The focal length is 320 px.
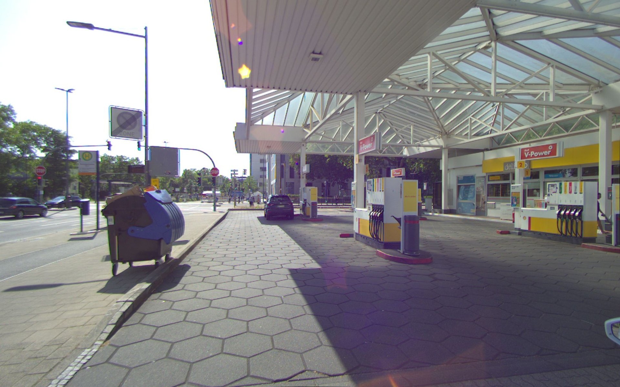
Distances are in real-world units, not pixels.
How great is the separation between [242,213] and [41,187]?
62.8 metres

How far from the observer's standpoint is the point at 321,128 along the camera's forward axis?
2553cm

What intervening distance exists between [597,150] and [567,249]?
321 inches

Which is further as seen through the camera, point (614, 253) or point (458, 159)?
point (458, 159)

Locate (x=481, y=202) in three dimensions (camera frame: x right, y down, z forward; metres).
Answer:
(11.37, 0.39, 21.39)

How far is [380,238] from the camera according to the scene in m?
8.69

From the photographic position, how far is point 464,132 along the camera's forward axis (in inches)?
956

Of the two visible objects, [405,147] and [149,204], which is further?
[405,147]

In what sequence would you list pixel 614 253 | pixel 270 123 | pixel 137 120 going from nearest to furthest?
pixel 614 253, pixel 137 120, pixel 270 123

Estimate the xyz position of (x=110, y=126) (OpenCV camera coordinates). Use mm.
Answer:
(-6867, -2282, 10819)

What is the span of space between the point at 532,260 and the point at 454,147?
802 inches

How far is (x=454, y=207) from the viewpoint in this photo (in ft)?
79.3

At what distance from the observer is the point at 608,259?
24.4 ft

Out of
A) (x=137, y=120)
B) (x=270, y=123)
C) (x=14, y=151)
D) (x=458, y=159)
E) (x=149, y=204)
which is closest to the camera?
(x=149, y=204)

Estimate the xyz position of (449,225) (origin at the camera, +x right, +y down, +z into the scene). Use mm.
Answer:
(6094, 1274, 14165)

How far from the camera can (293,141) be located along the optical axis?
23370 mm

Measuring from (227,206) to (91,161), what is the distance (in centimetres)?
1553

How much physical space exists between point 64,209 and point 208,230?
2354cm

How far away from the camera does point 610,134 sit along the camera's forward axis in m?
13.8

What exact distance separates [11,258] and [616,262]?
44.5 feet

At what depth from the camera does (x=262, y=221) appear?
1516cm

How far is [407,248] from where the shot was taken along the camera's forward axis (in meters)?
7.53
